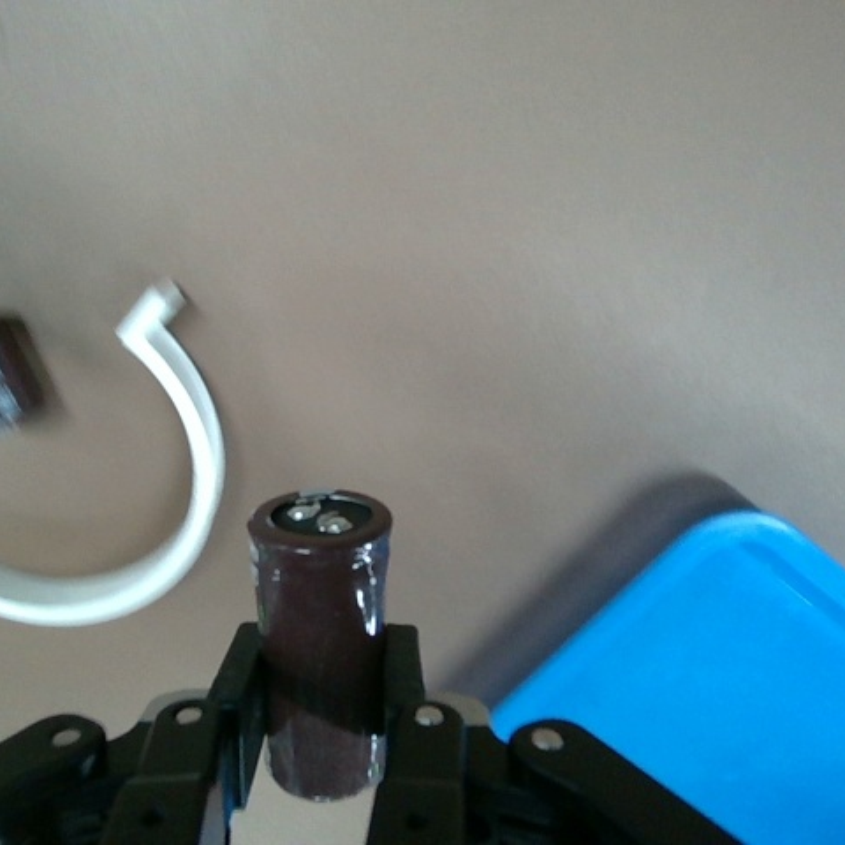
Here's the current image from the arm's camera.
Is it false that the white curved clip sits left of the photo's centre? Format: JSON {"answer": "no"}
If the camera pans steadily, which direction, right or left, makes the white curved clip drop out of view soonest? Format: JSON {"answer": "right"}
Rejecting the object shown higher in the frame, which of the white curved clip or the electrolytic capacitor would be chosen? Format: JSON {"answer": "the electrolytic capacitor"}
